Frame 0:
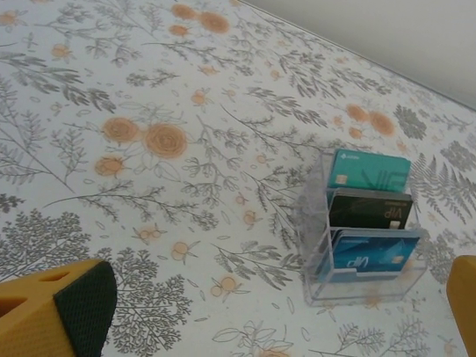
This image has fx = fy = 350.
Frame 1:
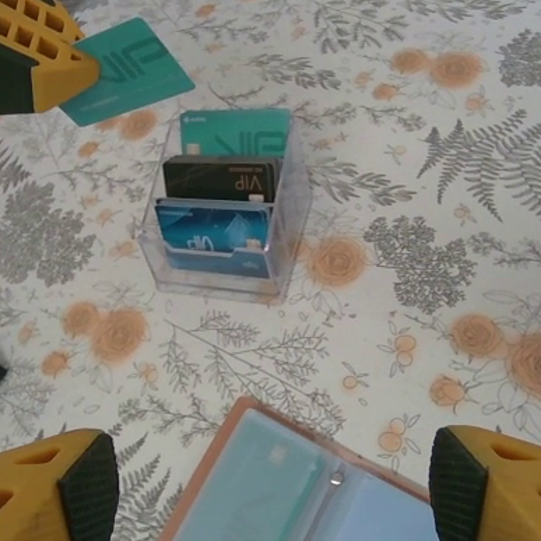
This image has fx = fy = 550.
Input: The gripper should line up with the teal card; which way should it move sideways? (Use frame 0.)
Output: right
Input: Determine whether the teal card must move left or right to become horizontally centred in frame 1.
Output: right
